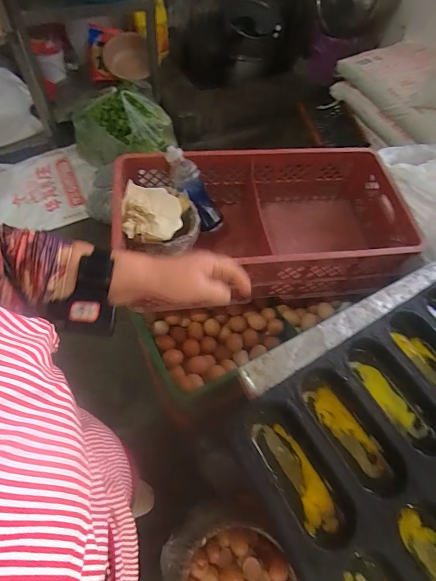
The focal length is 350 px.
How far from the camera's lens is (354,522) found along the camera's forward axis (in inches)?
17.74

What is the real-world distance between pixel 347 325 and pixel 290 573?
2.084ft

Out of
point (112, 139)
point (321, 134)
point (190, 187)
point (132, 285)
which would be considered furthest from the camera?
point (321, 134)

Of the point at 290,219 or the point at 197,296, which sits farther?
the point at 290,219

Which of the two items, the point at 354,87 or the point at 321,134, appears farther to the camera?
the point at 321,134

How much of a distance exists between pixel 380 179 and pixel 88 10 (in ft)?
5.09

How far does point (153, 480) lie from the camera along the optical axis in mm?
1118

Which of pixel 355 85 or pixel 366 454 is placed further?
pixel 355 85

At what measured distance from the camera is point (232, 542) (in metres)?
0.86

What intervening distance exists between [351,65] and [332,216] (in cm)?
121.1

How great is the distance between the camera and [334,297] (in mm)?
899

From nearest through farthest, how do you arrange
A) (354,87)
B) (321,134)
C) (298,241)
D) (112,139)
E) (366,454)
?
(366,454) → (298,241) → (112,139) → (354,87) → (321,134)

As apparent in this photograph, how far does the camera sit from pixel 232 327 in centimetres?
90.3

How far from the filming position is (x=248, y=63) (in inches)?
76.95

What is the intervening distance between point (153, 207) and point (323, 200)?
0.54 metres

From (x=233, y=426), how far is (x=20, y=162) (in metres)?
1.70

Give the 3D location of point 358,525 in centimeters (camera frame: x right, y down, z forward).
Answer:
(17.5, 29.1, 45.1)

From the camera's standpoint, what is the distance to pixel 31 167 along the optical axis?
1646 millimetres

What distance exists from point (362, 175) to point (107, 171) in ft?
3.66

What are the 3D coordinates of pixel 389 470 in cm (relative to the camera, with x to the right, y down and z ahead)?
(23.9, 24.8, 49.9)

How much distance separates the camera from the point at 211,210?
0.84 meters

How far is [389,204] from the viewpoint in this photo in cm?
88.3

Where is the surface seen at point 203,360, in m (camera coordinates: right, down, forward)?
(-0.035, 0.167, 0.856)
